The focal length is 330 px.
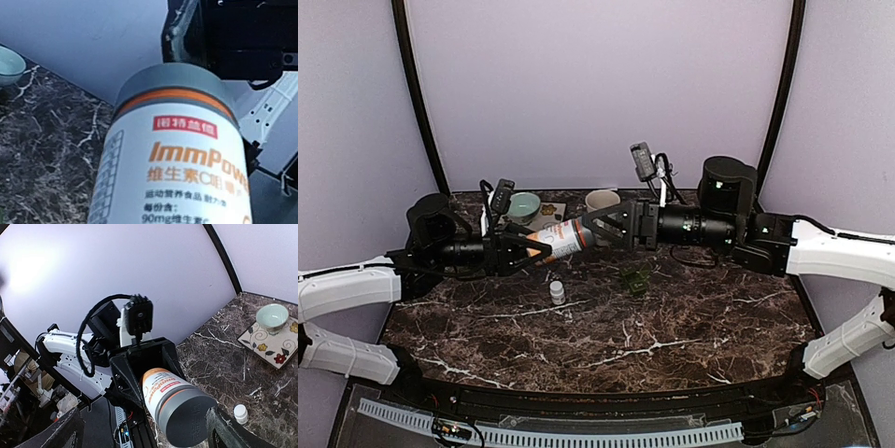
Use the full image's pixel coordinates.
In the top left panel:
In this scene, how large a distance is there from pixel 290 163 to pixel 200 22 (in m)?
0.764

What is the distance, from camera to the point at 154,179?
0.087m

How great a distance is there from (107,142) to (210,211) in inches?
1.84

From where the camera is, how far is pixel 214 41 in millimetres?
216

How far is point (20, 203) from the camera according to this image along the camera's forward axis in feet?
1.382

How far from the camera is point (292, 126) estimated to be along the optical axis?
2.653ft

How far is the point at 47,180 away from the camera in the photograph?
48.0 centimetres

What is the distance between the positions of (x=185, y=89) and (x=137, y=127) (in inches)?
0.87

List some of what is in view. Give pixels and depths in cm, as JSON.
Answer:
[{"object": "grey cap", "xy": [175, 82], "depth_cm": 11.6}]

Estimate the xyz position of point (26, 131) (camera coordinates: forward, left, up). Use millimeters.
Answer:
(548, 210, -34)

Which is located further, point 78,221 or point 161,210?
point 78,221

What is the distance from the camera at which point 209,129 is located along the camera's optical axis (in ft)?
0.332

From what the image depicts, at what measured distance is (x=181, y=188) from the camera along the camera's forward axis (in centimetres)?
8.4

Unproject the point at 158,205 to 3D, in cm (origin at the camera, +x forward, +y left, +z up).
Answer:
(8.1, -0.2, -2.3)

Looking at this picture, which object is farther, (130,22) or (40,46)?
(40,46)

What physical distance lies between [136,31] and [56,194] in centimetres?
44.2

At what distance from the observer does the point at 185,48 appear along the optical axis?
6.66 inches

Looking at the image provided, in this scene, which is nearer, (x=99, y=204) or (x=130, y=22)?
(x=99, y=204)
